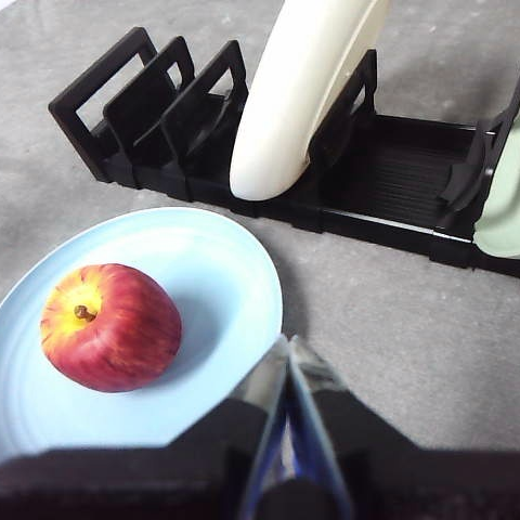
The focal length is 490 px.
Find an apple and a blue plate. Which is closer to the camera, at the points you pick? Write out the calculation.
Apple: pixel (111, 324), depth ≈ 24.5 cm
Blue plate: pixel (24, 408), depth ≈ 29.7 cm
Compare the depths: 24.5 < 29.7
Closer: apple
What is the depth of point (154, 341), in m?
0.260
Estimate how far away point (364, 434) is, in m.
0.083
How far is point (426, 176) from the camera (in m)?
0.355
